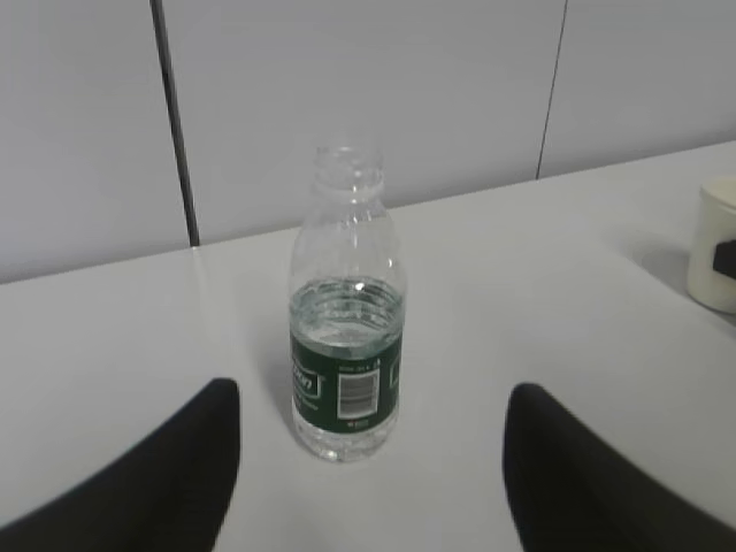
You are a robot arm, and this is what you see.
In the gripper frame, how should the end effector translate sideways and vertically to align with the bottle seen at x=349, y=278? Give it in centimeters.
The gripper should go 1.2 centimeters left and 3.1 centimeters down.
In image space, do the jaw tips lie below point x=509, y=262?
Yes.
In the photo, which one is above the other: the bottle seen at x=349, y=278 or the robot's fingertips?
In the photo, the bottle seen at x=349, y=278 is above the robot's fingertips.
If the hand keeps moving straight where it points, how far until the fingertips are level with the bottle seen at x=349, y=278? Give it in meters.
About 0.141 meters, forward only.
